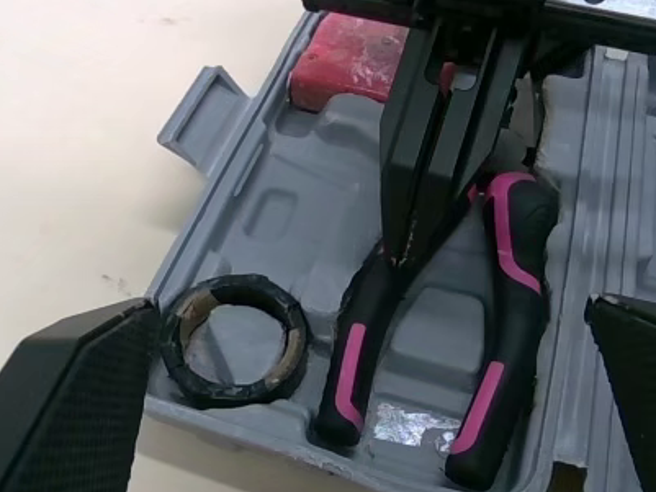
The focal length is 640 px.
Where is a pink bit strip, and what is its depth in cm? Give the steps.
Location: (481, 404)
Edges: (459, 454), (500, 363)
Size in pixels = √((500 − 459)² + (454 − 363)²) = 100 px
Real size ≈ 2.7 cm
Depth = focal length × real size / size in pixels = 640 × 2.7 / 100 = 17.3 cm
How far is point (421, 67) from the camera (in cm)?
18.3
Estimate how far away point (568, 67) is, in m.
0.22
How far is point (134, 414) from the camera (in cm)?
8.9
